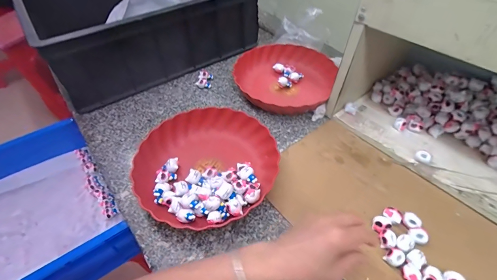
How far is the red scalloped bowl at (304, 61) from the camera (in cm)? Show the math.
Endpoints: (232, 75), (336, 75)
Real span ≈ 25.2 cm
Span in the image = 336 − 232 = 104 px
Focal length ≈ 270 px
Depth = focal length × real span / span in the image = 270 × 25.2 / 104 = 65.4 cm
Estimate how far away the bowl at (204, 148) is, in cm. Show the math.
Endpoints: (130, 170), (278, 170)
Real span ≈ 26.6 cm
Span in the image = 278 − 130 = 148 px
Depth = focal length × real span / span in the image = 270 × 26.6 / 148 = 48.5 cm
